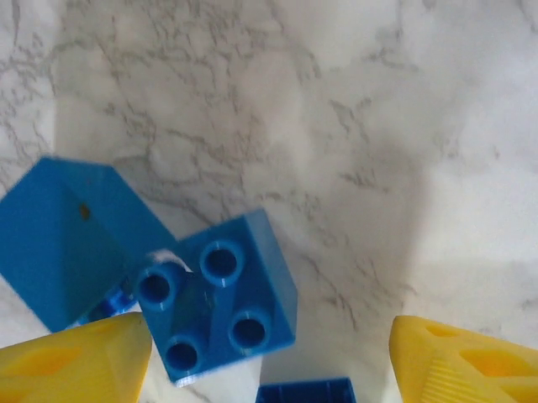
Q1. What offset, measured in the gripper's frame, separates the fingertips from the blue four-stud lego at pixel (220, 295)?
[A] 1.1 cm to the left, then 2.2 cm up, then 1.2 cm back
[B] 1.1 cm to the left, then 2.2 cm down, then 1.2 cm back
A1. [A] 1.1 cm to the left, then 2.2 cm up, then 1.2 cm back

